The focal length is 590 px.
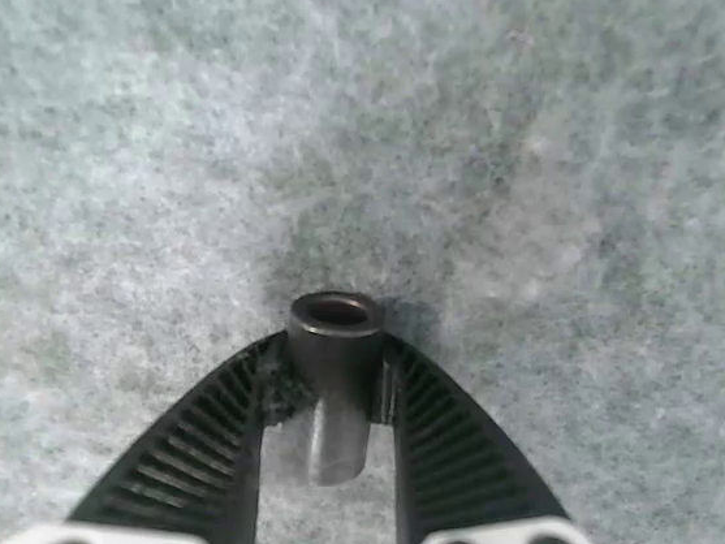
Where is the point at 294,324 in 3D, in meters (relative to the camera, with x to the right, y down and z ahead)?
(-0.012, 0.010, 0.108)

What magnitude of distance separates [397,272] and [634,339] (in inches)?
2.02

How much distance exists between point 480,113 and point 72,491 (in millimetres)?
130

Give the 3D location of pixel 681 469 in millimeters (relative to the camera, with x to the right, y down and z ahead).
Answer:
(73, 45, 138)

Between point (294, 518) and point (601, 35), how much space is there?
125 millimetres

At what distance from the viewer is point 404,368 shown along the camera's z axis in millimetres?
114

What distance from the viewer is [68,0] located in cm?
9.8

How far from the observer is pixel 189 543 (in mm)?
73

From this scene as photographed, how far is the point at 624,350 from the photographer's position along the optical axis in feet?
0.410

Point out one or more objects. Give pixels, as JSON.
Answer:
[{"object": "sleeve", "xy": [336, 320]}]

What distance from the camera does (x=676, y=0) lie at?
3.78 inches

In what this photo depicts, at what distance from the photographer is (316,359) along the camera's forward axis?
0.108m

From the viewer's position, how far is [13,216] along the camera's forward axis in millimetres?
115

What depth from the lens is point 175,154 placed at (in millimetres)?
109

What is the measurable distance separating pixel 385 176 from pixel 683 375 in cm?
7.7
